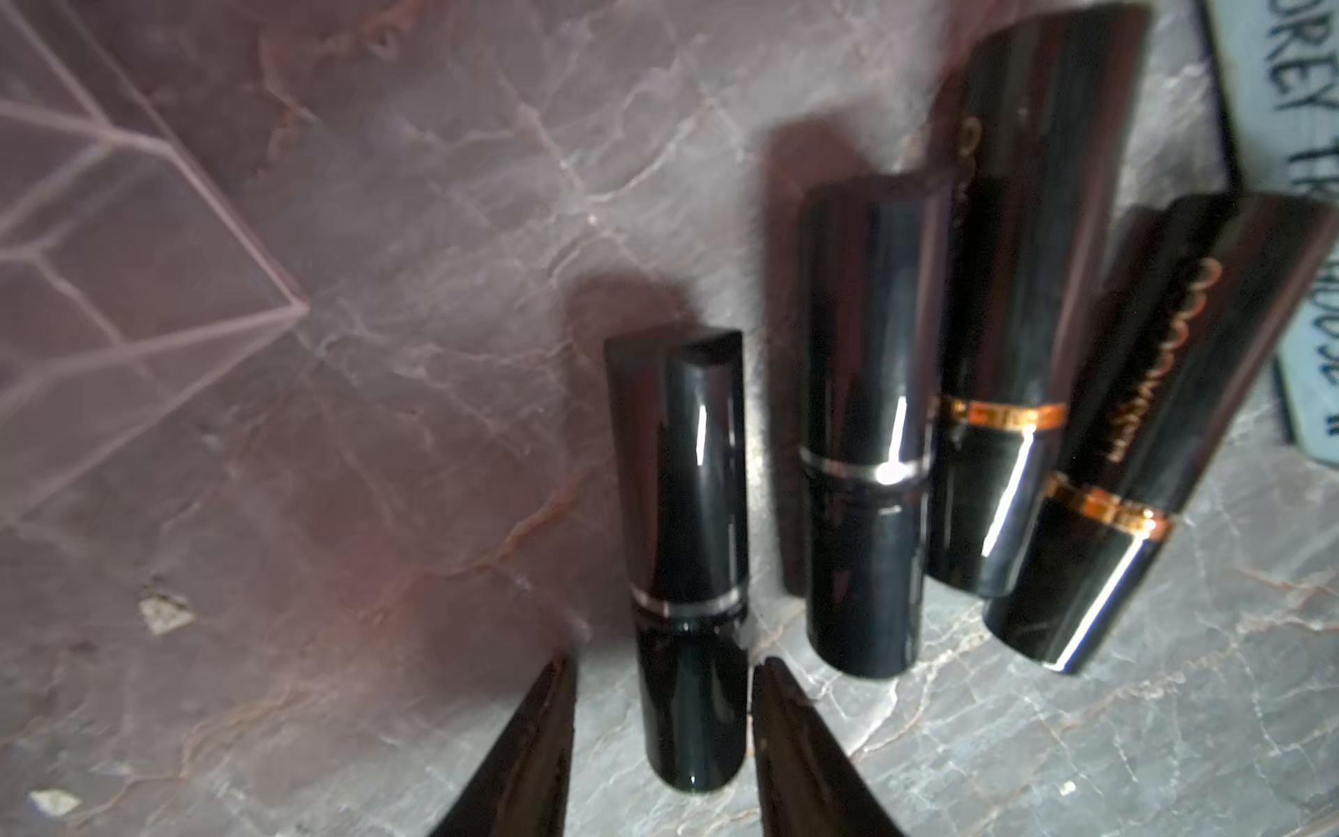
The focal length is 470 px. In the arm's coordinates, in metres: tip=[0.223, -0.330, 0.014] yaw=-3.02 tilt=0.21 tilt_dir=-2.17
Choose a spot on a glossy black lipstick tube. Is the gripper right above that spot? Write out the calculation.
Glossy black lipstick tube: pixel (699, 675)
Spot straight below the gripper: (664, 681)
Gap right in the image: about 0.003 m
Gap up in the image: about 0.018 m
Image right, in the arm's axes = (cos(yaw), sin(yaw)) = (cos(-3.02), sin(-3.02)) = (-0.993, -0.121)
Image up, in the arm's axes = (-sin(yaw), cos(yaw)) = (0.121, -0.993)
Move = gap right * image right + gap up * image up = 0.003 * (-0.993, -0.121) + 0.018 * (0.121, -0.993) = (-0.001, -0.018) m
Goal = tip + move = (0.223, -0.330) + (-0.001, -0.018) = (0.222, -0.348) m
Length of the move = sqrt((-0.001)^2 + (-0.018)^2) = 0.018 m
Lined up (within 0.02 m)? 0.018 < 0.02, so yes
